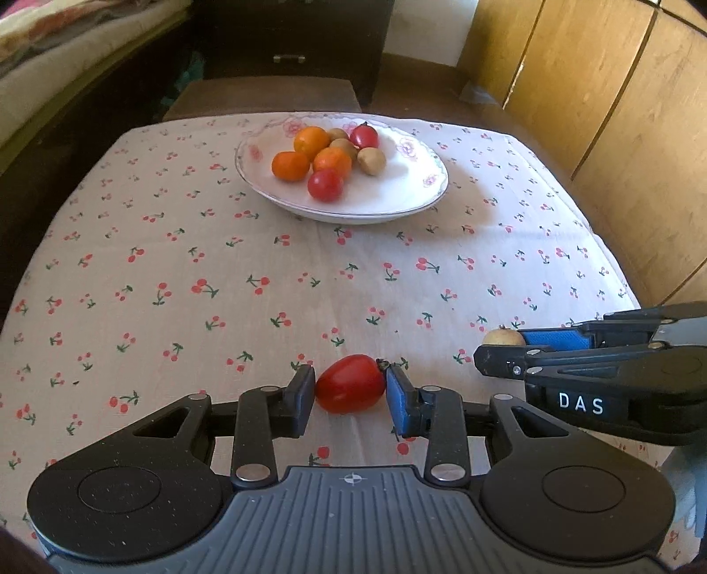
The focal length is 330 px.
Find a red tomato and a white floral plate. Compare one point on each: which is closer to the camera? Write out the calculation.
Red tomato: pixel (352, 385), depth ≈ 14.5 cm
White floral plate: pixel (413, 182), depth ≈ 29.5 cm
Compare the depths: 14.5 < 29.5
Closer to the camera: red tomato
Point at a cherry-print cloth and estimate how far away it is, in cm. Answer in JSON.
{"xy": [168, 284], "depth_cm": 20.1}
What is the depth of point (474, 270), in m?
0.252
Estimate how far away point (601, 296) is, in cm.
26.2
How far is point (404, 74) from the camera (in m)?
1.168
